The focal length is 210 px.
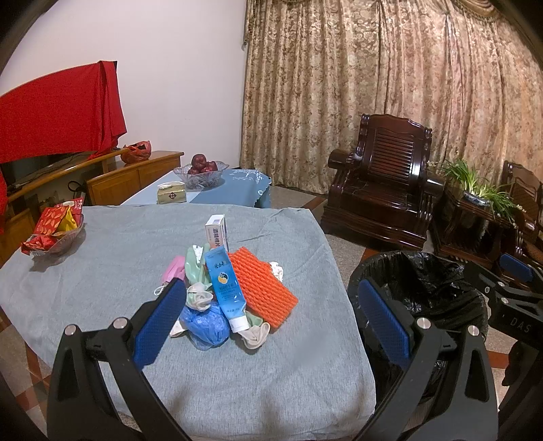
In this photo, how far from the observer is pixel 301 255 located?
0.493 metres

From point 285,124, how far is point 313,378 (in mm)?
2470

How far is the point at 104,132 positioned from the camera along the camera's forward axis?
0.919m

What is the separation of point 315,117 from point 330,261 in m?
2.107

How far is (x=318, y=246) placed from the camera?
49.9 cm

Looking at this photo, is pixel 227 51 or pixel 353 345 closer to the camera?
pixel 353 345

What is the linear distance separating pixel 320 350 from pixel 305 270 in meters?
0.197

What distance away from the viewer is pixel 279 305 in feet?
1.031

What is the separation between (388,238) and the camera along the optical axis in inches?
50.79

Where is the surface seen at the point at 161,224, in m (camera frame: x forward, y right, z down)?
(0.602, -0.358, 0.004)

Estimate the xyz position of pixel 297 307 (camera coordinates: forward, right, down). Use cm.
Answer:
(35.3, 4.4, 15.2)

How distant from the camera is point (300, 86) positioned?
200.7 centimetres

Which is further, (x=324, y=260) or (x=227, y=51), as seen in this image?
(x=227, y=51)

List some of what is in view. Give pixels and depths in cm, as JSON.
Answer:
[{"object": "grey-clothed table", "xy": [102, 258], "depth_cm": 42.6}, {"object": "blue tube", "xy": [226, 288], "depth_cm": 30.8}]

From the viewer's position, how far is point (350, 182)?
149.4 centimetres

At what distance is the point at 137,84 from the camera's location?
4.062ft

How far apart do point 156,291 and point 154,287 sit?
0.016 meters

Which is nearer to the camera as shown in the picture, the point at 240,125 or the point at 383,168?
the point at 383,168
